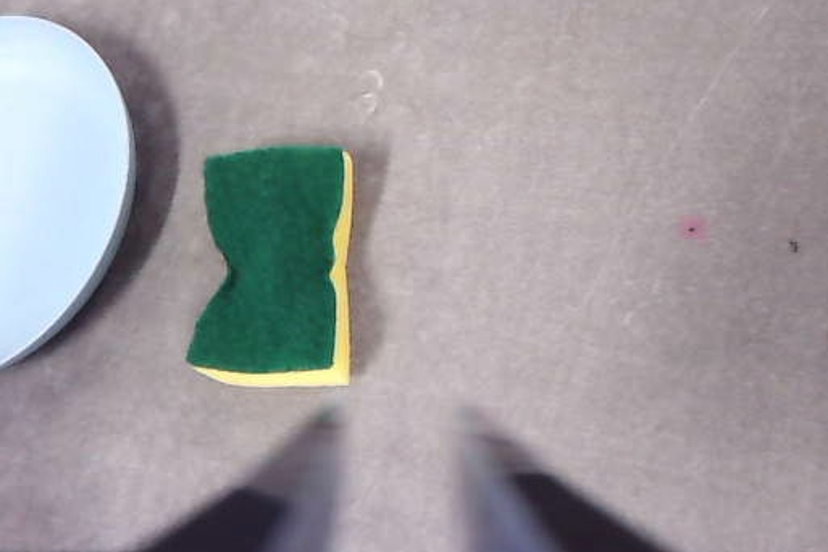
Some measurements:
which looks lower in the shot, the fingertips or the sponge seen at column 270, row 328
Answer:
the fingertips
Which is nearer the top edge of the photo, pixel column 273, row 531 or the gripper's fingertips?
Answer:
the gripper's fingertips
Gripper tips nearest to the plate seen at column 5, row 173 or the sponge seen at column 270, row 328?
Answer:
the sponge
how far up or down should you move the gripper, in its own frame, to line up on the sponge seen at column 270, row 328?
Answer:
down 5.4 cm
